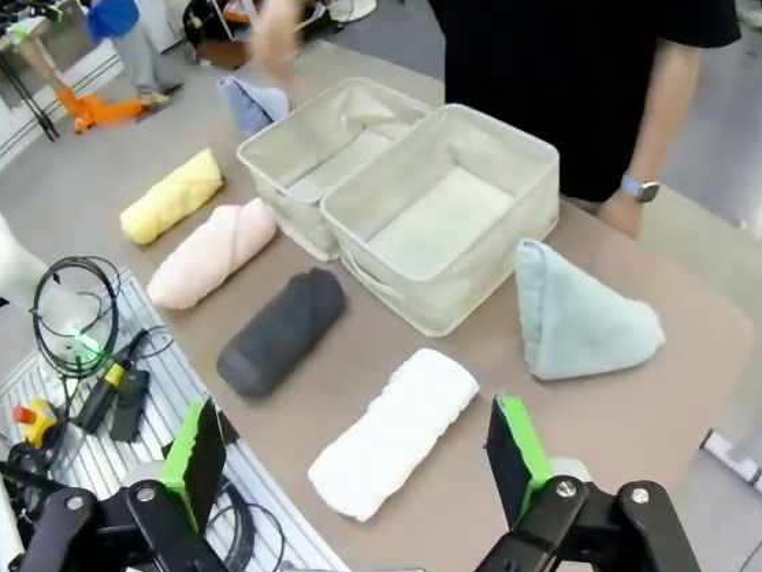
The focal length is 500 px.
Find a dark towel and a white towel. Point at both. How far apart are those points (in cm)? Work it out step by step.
Dark towel: at (264, 353), depth ≈ 63.5 cm
White towel: at (364, 467), depth ≈ 51.1 cm
Difference across the image ≈ 16.6 cm
Depth difference = 63.5 - 51.1 = 12.4 cm
Distance = √(difference across the image² + depth difference²) = √(16.6² + 12.4²) = 20.7 cm
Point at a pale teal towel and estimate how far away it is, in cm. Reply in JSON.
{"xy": [580, 327], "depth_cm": 50.9}
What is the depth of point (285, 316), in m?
0.659
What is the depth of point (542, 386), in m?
0.581
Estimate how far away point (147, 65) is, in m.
2.956
